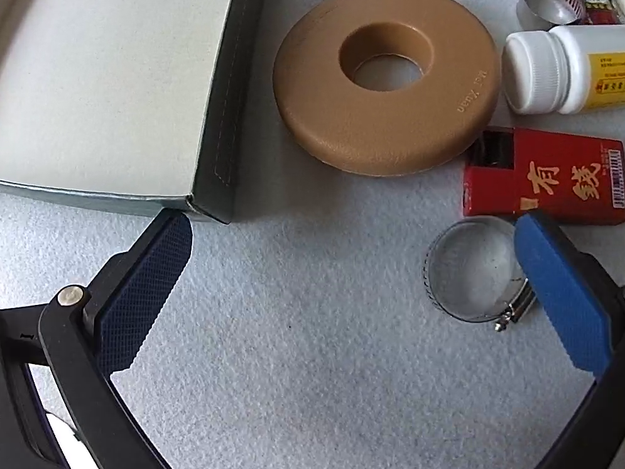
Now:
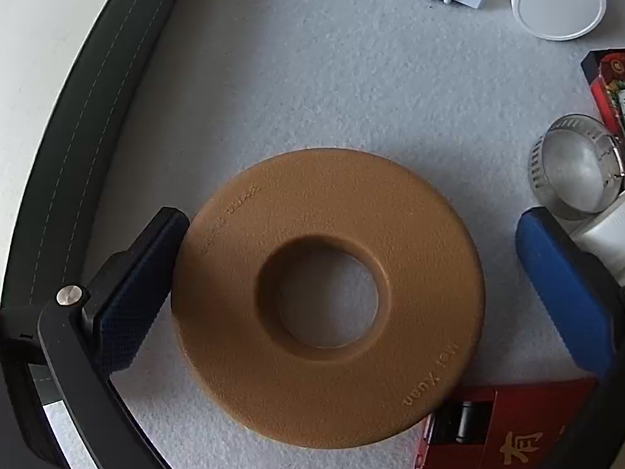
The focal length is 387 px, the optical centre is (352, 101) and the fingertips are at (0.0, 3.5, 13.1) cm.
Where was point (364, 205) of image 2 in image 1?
[408, 3]
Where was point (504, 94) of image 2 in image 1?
out of view
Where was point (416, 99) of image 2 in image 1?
out of view
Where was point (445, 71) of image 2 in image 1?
out of view
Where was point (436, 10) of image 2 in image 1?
out of view
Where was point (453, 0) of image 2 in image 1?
out of view
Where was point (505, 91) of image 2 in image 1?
out of view
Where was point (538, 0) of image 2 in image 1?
out of view
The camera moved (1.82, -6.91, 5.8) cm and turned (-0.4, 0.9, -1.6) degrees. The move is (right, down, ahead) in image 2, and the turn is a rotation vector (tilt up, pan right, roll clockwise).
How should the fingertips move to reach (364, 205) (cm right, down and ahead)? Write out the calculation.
Match in image 1: (408, 3)
Lens distortion: small
Without the rotation = (408, 3) rotated by (0.4, -0.9, 1.6) degrees = (405, 2)
Shift in y = 2 − 205 = -203 px
Pixels from centre = 2 − 101 = -99 px
Depth = (focal length × move down − pixels from centre × move ahead) / shift = (387 × (-6.91) − (-99) × 5.8) / (-203) = (-2674.17 − (-574.2)) / (-203) = -2099.97 / (-203) = 10.3 cm
Right of the camera = (x − centre x) × depth / focal length = (364 − 352) × 10.3 / 387 = 0.3 cm
Down from the camera = (y − centre y) × depth / focal length = (205 − 101) × 10.3 / 387 = 2.8 cm
From the fingertips = (right, down, depth) − fingertips = (0.3, 2.8, 10.3) − (0.0, 3.5, 13.1) = (0.3, -0.7, -2.8) cm
Between the fingers? maybe
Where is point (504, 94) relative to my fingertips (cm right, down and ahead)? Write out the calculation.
Match in image 1: out of view, so can't triangulate
Depth by eye ≈ 13.4 cm
Right of the camera ≈ 5.6 cm
Down from the camera ≈ -0.3 cm
From the fingertips = (right, down, depth) − fingertips = (5.6, -0.3, 13.4) − (0.0, 3.5, 13.1) = (5.6, -3.8, 0.3) cm
Between the fingers? no
